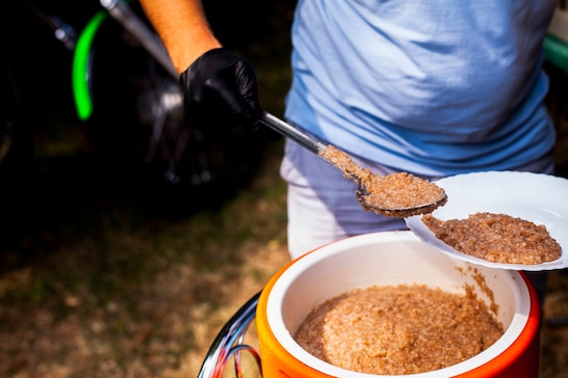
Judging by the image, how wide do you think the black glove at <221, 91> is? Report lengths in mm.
95mm.
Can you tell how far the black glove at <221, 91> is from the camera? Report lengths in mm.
1206mm.
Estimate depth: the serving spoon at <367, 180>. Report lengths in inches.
46.5in.
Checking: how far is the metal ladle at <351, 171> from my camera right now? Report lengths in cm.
117.3cm.
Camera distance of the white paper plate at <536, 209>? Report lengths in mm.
1157mm.
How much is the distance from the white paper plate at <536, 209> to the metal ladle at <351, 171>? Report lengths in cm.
20.9cm.
